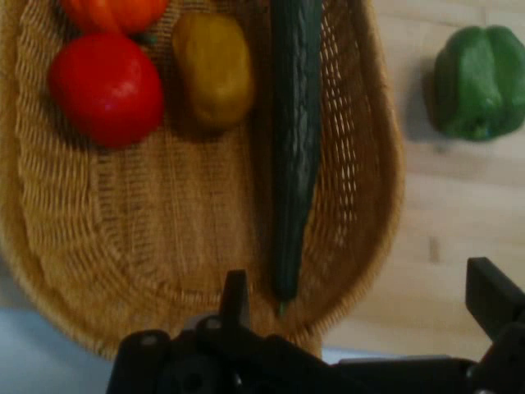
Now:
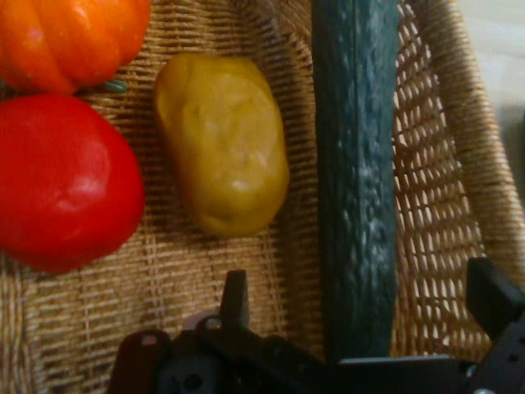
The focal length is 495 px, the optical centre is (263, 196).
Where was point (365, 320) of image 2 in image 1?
[296, 173]
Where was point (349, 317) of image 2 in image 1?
[286, 172]
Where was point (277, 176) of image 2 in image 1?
[244, 86]
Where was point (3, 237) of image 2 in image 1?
[80, 109]
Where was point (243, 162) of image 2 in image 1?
[221, 74]
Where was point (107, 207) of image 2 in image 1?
[138, 96]
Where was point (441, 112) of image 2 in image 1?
[356, 48]
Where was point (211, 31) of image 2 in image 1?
[213, 5]
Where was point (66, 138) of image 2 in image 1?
[116, 55]
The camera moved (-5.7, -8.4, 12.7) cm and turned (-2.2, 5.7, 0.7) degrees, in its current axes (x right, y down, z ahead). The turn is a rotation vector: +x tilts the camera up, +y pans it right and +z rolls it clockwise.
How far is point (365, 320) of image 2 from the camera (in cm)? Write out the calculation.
Same point in image 1: (296, 173)
Lens distortion: small
Corrected for the turn = (296, 173) rotated by (2.2, -5.7, -0.7) degrees = (246, 154)
Disparity in y = 154 - 320 = -166 px
Pixels from centre = 154 - 196 = -42 px
Depth = (focal length · move down - pixels from centre · move ahead) / disparity = (495 · (-8.4) - (-42) · 12.7) / (-166) = (-4158 - (-533.4)) / (-166) = -3624.6 / (-166) = 21.8 cm
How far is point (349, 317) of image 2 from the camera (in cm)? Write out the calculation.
Same point in image 1: (286, 172)
Lens distortion: small
Corrected for the turn = (286, 172) rotated by (2.2, -5.7, -0.7) degrees = (236, 153)
Disparity in y = 153 - 317 = -164 px
Pixels from centre = 153 - 196 = -43 px
Depth = (focal length · move down - pixels from centre · move ahead) / disparity = (495 · (-8.4) - (-43) · 12.7) / (-164) = (-4158 - (-546.1)) / (-164) = -3611.9 / (-164) = 22.0 cm
